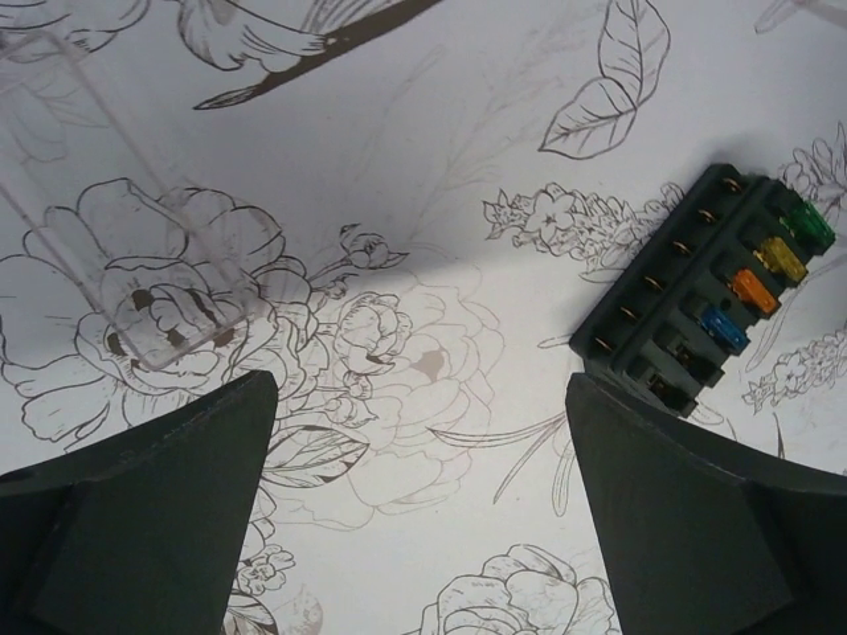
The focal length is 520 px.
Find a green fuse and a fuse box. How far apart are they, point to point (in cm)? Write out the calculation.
Green fuse: pixel (803, 221), depth ~ 18.3 cm
Fuse box: pixel (739, 238), depth ~ 18.7 cm
Gap across the image ~ 2.2 cm
Depth gap = 18.7 - 18.3 = 0.4 cm
Total distance = sqrt(gap across the image**2 + depth gap**2) = sqrt(2.2**2 + 0.4**2) = 2.2 cm
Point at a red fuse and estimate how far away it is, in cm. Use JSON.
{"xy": [748, 287], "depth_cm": 18.3}
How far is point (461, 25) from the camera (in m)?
0.175
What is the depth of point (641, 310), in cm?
19.8
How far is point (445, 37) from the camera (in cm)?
17.5
